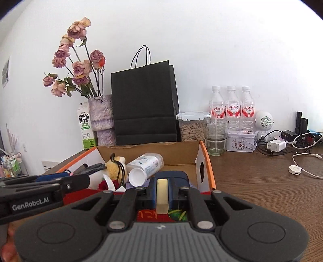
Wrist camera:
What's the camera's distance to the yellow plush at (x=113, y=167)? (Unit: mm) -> 329
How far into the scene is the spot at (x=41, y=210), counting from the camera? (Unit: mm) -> 77
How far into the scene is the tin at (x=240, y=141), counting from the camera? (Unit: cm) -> 46.2
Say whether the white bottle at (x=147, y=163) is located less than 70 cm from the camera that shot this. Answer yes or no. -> Yes
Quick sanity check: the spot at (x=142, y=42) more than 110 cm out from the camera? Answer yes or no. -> No
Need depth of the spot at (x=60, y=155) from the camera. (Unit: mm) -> 929
